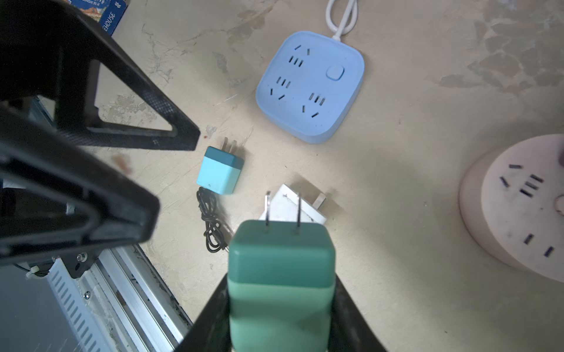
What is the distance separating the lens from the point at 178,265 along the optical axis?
0.249 meters

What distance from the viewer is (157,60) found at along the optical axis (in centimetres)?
31.4

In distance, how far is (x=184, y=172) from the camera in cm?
26.8

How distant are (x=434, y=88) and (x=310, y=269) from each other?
22.7cm

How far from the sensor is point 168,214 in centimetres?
26.4

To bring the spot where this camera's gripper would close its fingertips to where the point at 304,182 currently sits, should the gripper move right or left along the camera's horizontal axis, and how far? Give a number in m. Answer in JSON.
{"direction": "right", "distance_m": 0.029}

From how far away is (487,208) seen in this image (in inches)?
6.02

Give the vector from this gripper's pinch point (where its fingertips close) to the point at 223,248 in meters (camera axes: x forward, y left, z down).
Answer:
(0.131, 0.062, 0.030)

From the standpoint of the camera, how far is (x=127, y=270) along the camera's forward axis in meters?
0.272

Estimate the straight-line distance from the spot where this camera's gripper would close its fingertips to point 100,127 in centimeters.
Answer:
12.8

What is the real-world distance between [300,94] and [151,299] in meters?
0.297

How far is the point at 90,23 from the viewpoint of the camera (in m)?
0.095

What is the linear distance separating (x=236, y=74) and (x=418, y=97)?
217mm

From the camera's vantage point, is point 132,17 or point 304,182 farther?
point 132,17

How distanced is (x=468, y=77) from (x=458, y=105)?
0.029 meters

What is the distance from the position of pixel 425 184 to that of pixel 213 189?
0.217 m

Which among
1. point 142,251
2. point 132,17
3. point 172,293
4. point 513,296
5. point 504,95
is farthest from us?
point 132,17

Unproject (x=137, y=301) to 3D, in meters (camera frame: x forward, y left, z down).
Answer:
(0.258, 0.183, 0.157)

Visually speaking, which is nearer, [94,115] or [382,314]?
[94,115]

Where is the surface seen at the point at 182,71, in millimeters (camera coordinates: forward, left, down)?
(296, 144, -143)

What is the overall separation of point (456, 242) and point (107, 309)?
41.3cm

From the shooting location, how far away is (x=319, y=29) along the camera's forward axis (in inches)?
9.66

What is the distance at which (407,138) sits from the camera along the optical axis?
201mm

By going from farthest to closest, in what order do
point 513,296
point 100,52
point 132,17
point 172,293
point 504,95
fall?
point 132,17
point 172,293
point 504,95
point 513,296
point 100,52

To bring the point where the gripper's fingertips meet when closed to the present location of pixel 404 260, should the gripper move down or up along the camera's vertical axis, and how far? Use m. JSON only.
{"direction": "down", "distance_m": 0.026}

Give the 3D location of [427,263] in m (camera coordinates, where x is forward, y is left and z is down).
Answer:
(0.181, -0.136, 0.077)

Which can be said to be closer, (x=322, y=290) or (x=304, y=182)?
(x=322, y=290)
